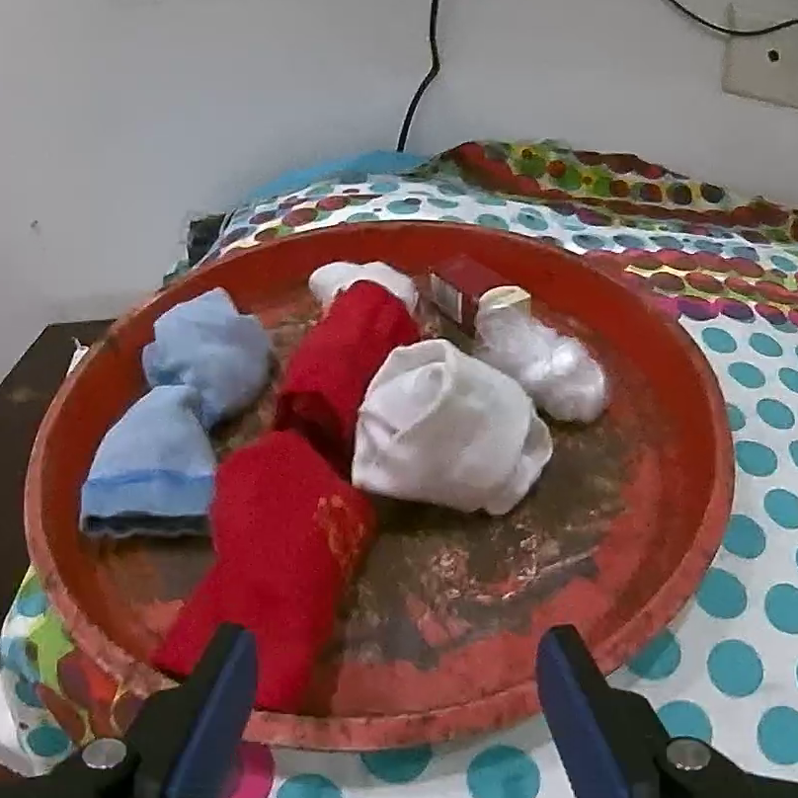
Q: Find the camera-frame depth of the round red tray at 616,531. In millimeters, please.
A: about 244 mm
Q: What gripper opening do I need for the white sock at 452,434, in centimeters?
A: about 5.8 cm
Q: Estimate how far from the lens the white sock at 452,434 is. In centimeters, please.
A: about 22.0 cm
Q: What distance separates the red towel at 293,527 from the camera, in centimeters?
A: about 19.9 cm
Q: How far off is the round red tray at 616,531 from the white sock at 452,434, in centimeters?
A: about 8.6 cm
